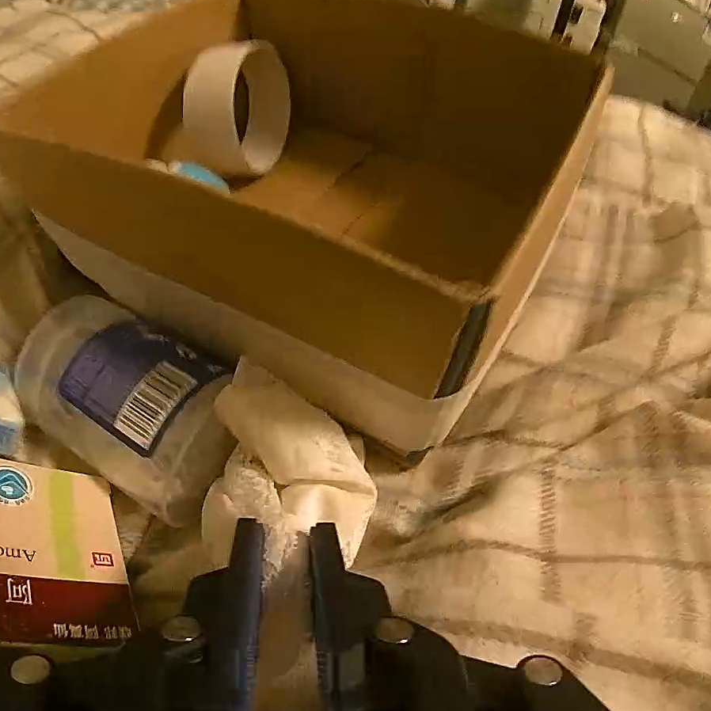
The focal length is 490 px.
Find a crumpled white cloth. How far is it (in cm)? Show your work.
Location: (293, 456)
Endpoints: (228, 461), (369, 476)
Span in the image = √((369 − 228)² + (476 − 461)²) = 142 px
True span ≈ 4.2 cm
Distance from the camera = focal length × true span ÷ span in the image = 490 × 4.2 ÷ 142 = 14.5 cm
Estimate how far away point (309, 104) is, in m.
0.268
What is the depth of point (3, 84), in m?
0.234
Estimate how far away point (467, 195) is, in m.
0.245
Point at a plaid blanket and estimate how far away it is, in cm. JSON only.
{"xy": [641, 432], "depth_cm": 15.2}
